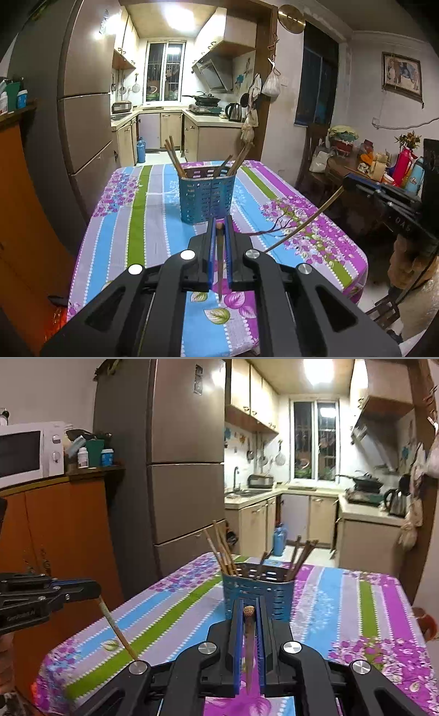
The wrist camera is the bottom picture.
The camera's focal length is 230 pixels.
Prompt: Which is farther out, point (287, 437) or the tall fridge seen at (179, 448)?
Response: point (287, 437)

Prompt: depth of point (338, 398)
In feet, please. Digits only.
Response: 8.7

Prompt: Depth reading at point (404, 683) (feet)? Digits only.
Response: 0.8

